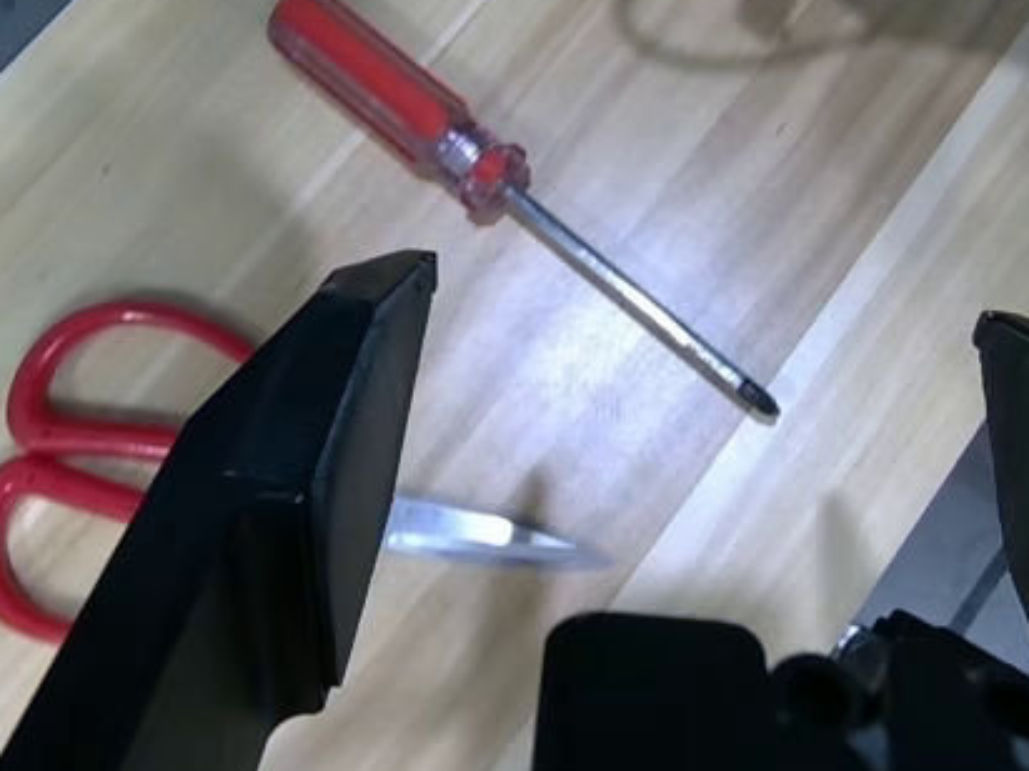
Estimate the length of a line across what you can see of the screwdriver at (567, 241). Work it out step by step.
Physical span ≈ 18.4 cm
Opposite edges: (278, 1), (775, 414)
Span in pixels = √((775 - 278)² + (414 - 1)²) = 646 px
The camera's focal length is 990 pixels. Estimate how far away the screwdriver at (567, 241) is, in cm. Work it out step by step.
Distance from the camera = focal length · physical span / span in pixels = 990 · 18.4 / 646 = 28.2 cm
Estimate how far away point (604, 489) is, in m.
0.267
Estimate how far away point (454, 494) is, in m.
0.270
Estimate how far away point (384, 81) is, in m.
0.279
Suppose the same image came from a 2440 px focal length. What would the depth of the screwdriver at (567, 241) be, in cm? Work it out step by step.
Distance from the camera = focal length · physical span / span in pixels = 2440 · 18.4 / 646 = 69.5 cm
